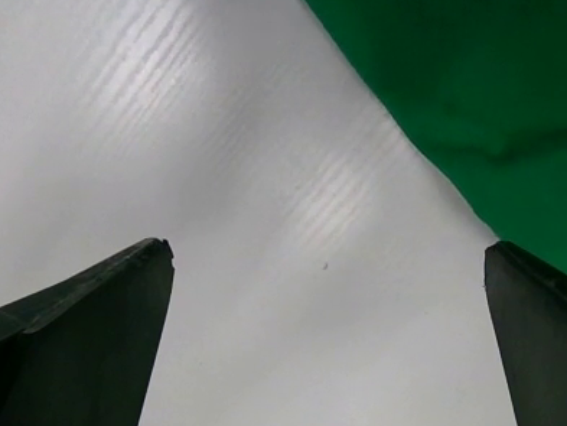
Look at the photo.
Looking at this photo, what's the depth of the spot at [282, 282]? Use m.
0.25
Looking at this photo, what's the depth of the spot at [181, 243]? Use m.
0.24
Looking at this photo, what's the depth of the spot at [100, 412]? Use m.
0.11
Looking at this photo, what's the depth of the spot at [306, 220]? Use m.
0.23
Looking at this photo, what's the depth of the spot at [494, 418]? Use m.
0.29
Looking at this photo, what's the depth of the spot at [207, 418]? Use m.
0.29
